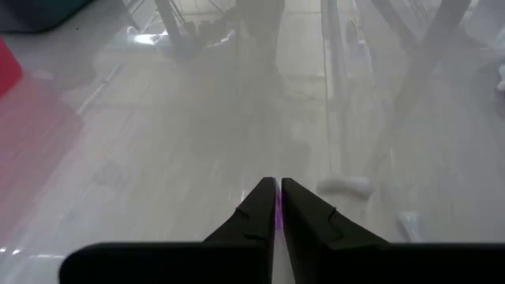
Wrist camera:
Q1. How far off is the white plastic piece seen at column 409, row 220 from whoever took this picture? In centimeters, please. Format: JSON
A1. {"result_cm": 11}

